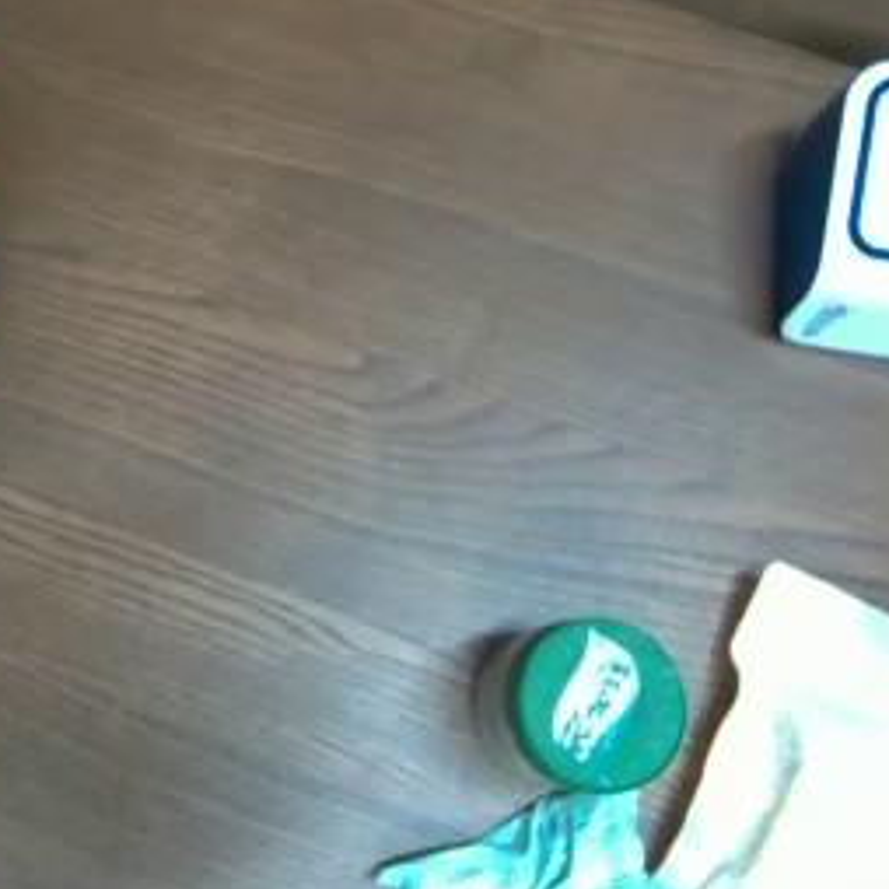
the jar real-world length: 87 mm
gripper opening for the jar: 62 mm
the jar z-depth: 435 mm
